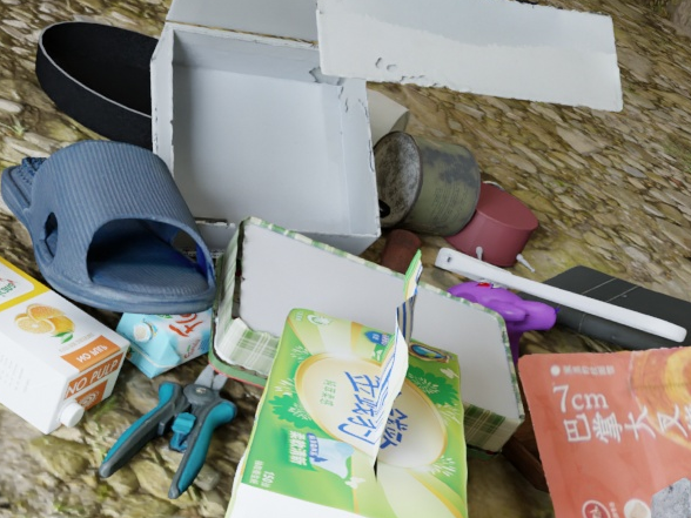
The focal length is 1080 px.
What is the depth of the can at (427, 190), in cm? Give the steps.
Edge pixels: (376, 184), (481, 184)
Real size: about 9.8 cm
Size in the image = 481 - 376 = 105 px
Distance from the camera = focal length * real size / size in the image = 1080 * 9.8 / 105 = 100.8 cm
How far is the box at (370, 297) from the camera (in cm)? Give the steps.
Edge pixels: (215, 303), (521, 396)
Real size: about 20.7 cm
Size in the image = sqrt((521 - 215)^2 + (396 - 303)^2) = 320 px
Distance from the camera = focal length * real size / size in the image = 1080 * 20.7 / 320 = 69.9 cm
